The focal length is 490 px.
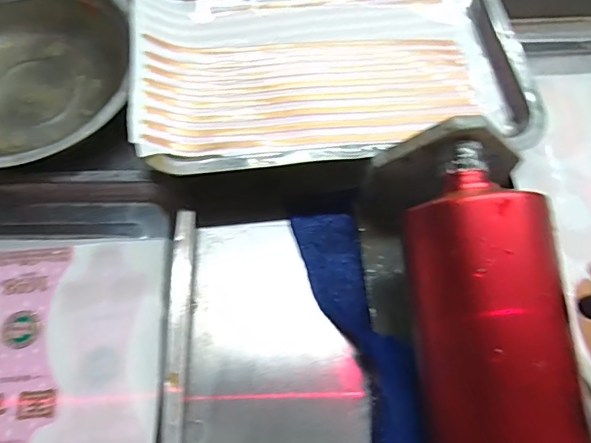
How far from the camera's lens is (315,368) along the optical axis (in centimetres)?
35.5

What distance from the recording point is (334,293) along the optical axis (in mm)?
368

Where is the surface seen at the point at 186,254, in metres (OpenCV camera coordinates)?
(-0.080, 0.024, 0.361)

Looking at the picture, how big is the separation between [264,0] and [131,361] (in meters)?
0.313

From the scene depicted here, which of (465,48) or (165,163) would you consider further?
(465,48)

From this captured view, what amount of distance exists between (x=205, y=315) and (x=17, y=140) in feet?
0.720

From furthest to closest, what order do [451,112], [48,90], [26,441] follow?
[48,90] → [451,112] → [26,441]

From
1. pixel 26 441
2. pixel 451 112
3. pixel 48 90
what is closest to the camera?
pixel 26 441

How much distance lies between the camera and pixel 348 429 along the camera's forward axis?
34.1cm

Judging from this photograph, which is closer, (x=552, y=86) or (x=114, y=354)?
(x=114, y=354)

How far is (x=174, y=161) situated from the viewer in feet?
1.118

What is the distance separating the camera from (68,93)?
428 millimetres

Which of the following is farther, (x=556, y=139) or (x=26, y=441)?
(x=556, y=139)

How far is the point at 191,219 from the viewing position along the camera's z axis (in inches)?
14.64

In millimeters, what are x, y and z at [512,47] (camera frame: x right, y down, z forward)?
(177, -142, 404)

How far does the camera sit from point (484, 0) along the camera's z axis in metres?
0.436

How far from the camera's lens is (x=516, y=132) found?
37.3cm

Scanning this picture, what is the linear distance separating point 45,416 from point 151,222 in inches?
5.96

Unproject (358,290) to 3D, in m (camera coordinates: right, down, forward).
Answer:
(0.046, 0.051, 0.368)

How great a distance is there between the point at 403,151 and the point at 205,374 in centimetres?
20.3

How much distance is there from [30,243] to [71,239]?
0.106ft

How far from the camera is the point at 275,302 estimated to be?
375mm

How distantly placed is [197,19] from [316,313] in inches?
10.20
